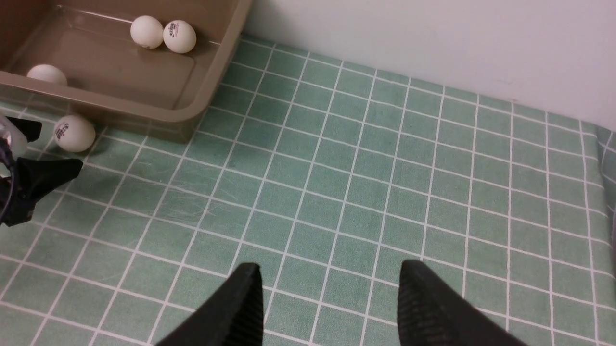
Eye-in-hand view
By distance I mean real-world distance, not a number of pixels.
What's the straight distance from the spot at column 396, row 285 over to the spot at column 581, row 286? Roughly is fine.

214 mm

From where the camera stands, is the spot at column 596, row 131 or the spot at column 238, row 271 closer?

the spot at column 238, row 271

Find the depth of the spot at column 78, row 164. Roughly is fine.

455 mm

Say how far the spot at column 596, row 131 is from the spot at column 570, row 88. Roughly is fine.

88 mm

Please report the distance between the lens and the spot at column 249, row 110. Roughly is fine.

555 mm

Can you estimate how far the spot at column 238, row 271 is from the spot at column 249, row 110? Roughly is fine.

465 mm

